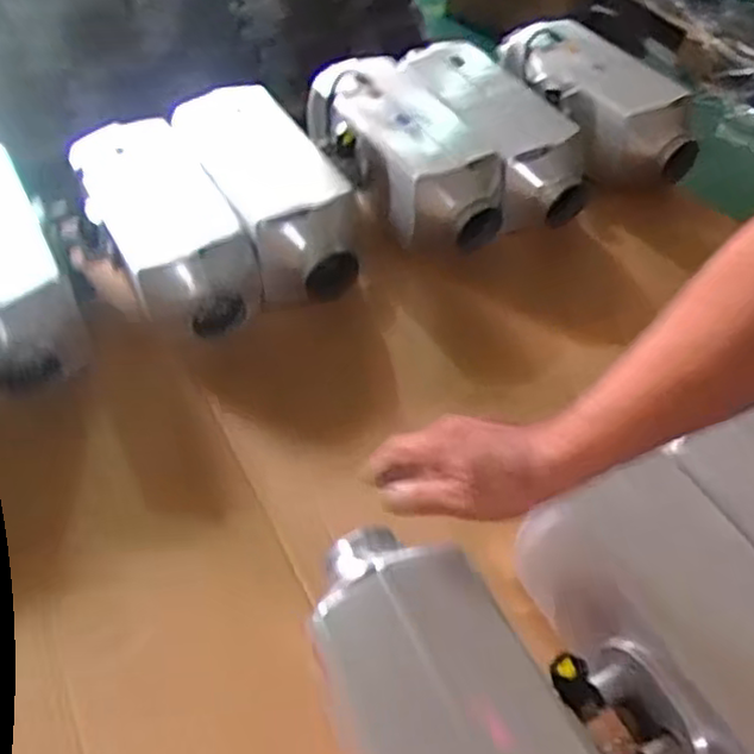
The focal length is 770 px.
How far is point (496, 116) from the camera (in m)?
1.097
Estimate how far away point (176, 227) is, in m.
0.927
